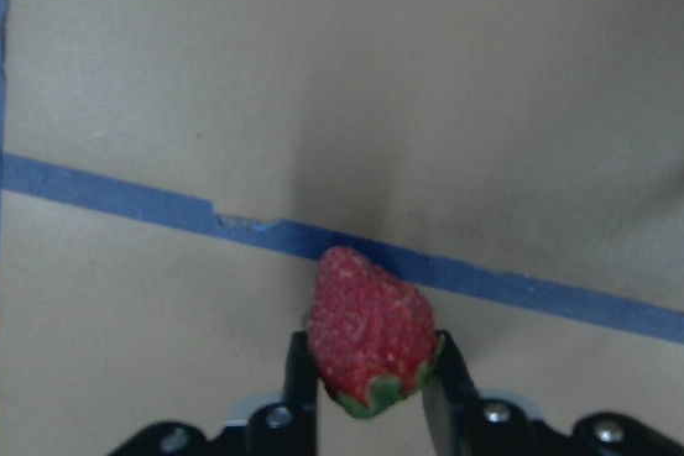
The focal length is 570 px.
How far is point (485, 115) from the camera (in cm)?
12.7
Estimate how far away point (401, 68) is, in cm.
12.3
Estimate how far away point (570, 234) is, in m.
0.140
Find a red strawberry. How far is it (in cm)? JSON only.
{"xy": [372, 337], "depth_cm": 12.4}
